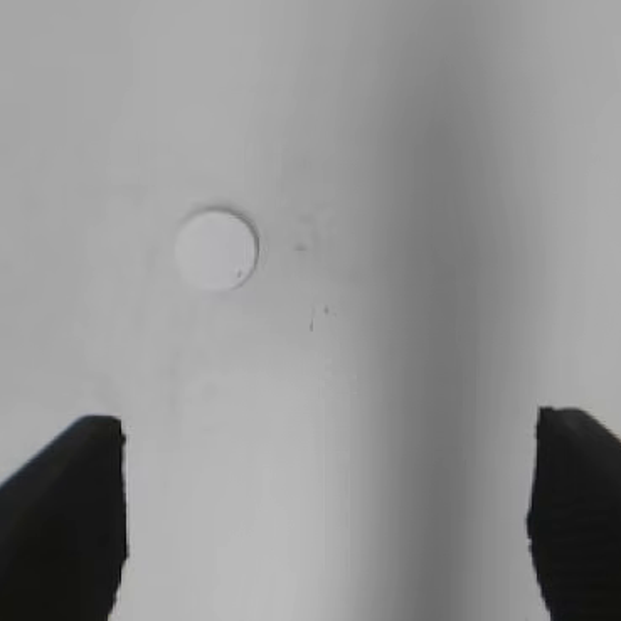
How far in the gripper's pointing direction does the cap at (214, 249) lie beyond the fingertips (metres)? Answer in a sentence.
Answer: Moving straight along its axis, the tool tip reaches the level of the cap at (214, 249) after 0.266 metres.
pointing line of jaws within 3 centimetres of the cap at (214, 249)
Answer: no
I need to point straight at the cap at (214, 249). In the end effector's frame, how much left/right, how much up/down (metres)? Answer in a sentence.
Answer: Move the gripper 0.051 metres to the left and 0.066 metres down.
